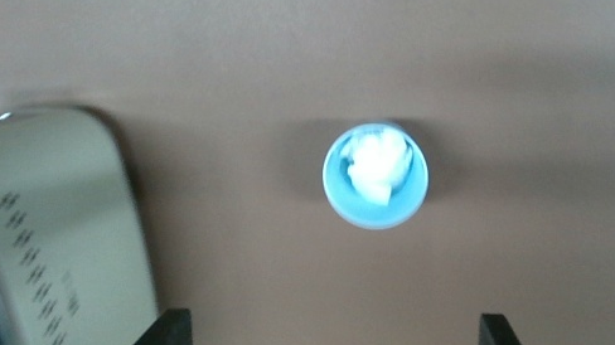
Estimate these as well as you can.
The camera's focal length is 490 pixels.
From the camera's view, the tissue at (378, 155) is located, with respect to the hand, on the right.
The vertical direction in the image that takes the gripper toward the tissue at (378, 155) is up.
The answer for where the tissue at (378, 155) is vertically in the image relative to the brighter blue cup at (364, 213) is up.
